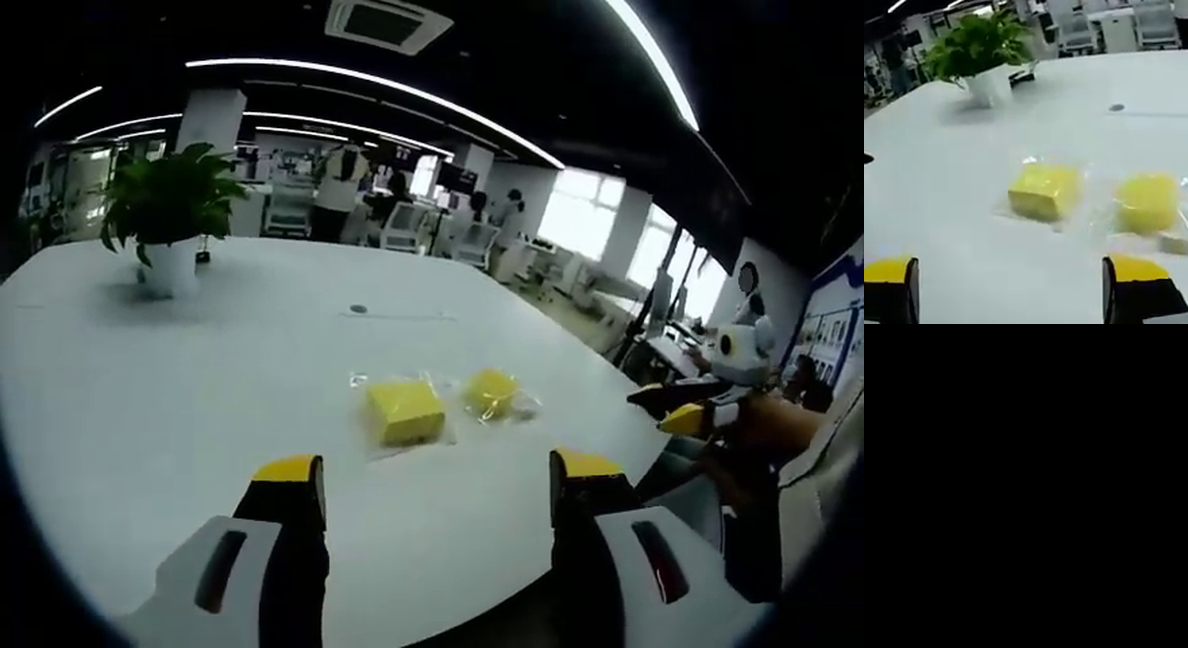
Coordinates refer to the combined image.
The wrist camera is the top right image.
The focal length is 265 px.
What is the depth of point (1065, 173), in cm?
38.7
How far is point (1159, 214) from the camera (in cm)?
25.9
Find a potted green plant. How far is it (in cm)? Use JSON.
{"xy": [981, 53], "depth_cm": 79.2}
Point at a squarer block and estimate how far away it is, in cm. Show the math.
Position in the image: (1043, 190)
Opposite edges: (1010, 187), (1078, 197)
Span in the image = sqrt((1078 - 1010)^2 + (197 - 187)^2) = 69 px
Real span ≈ 10.3 cm
Depth = focal length * real span / span in the image = 265 * 10.3 / 69 = 39.6 cm
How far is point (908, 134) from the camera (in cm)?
96.5
